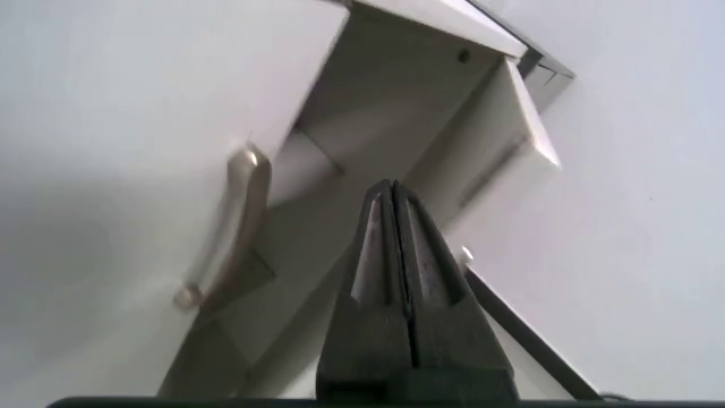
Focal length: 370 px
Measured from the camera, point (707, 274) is 965 mm away.
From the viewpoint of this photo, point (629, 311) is 1165 mm away.
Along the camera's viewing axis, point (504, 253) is 1363 mm out.
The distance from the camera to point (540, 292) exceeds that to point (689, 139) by 290 mm.
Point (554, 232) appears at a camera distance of 1282 mm.
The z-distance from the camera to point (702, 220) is 1025 mm.
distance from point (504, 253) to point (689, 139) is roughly 633 mm
